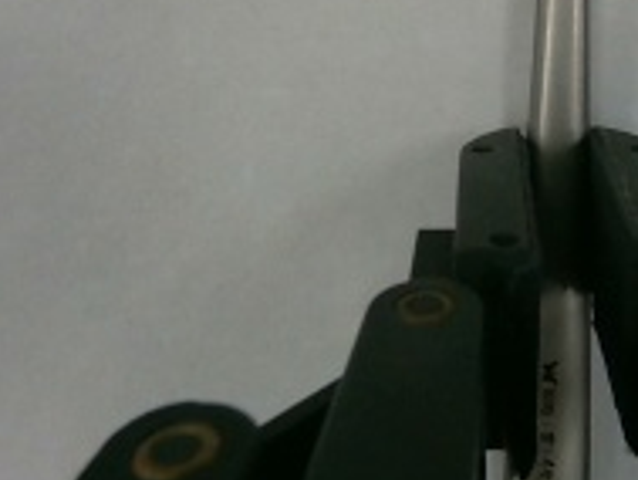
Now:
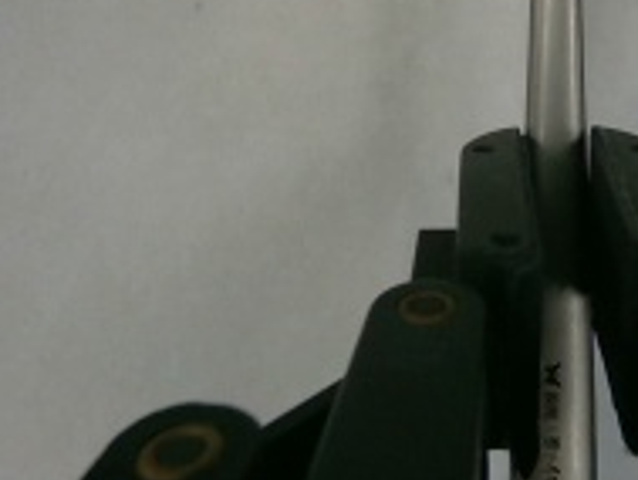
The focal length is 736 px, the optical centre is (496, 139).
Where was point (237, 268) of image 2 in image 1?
[334, 62]
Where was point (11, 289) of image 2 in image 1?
[61, 66]
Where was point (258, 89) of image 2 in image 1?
out of view
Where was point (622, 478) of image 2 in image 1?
out of view
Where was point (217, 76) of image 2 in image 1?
out of view
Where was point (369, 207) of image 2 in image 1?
out of view
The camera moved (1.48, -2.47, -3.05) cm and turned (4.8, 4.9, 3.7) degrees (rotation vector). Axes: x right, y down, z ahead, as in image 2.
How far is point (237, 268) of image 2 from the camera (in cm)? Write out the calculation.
Match in image 1: (334, 62)
Lens distortion: small
Corrected for the turn = (334, 62) rotated by (-4.8, -4.9, -3.7) degrees = (265, 136)
Disparity in y = 136 - 268 = -132 px
Pixels from centre = 136 - 139 = -3 px
Depth = (focal length * move down - pixels from centre * move ahead) / disparity = (736 * (-2.47) - (-3) * (-3.05)) / (-132) = (-1817.92 - 9.15) / (-132) = -1827.07 / (-132) = 13.8 cm
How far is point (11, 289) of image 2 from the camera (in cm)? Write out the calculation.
Match in image 1: (61, 66)
Lens distortion: small
Corrected for the turn = (61, 66) rotated by (-4.8, -4.9, -3.7) degrees = (-29, 157)
Disparity in y = 157 - 289 = -132 px
Pixels from centre = 157 - 139 = 18 px
Depth = (focal length * move down - pixels from centre * move ahead) / disparity = (736 * (-2.47) - 18 * (-3.05)) / (-132) = (-1817.92 - (-54.9)) / (-132) = -1763.02 / (-132) = 13.4 cm
